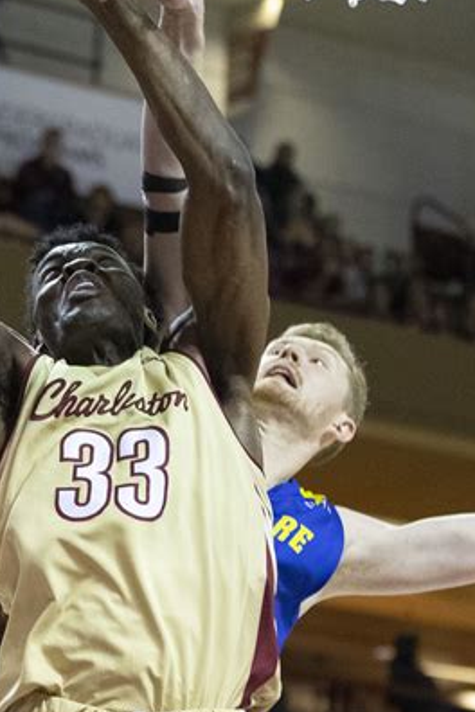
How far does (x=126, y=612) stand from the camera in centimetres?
322

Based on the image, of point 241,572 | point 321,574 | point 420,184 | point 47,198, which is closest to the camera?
point 241,572

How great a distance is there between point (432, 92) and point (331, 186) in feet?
5.22

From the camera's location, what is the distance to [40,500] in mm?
3318

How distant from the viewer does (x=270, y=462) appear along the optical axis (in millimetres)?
4274

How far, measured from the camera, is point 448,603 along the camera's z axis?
20.1m

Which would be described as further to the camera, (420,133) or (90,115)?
(420,133)

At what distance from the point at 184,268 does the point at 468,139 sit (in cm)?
1576

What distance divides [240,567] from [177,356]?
38cm

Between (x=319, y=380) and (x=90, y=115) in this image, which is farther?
(x=90, y=115)

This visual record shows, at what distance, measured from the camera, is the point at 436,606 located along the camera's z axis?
20.1 metres

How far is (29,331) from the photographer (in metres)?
3.81

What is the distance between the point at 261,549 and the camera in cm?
335

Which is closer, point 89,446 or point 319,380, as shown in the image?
point 89,446

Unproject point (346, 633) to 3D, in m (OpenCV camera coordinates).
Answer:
(0.99, 2.53, 19.80)

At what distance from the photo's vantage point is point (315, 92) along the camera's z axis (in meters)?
18.5

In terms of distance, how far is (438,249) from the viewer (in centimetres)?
1750

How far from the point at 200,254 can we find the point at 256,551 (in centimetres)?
47

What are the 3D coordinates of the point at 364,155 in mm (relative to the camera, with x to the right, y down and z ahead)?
(1069, -1690, 18430)

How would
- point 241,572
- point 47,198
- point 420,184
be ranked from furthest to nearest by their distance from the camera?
point 420,184, point 47,198, point 241,572

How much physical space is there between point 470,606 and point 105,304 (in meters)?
17.1

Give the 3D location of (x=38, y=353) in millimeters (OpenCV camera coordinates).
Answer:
(-328, -4, 3596)

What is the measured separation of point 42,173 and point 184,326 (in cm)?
1177
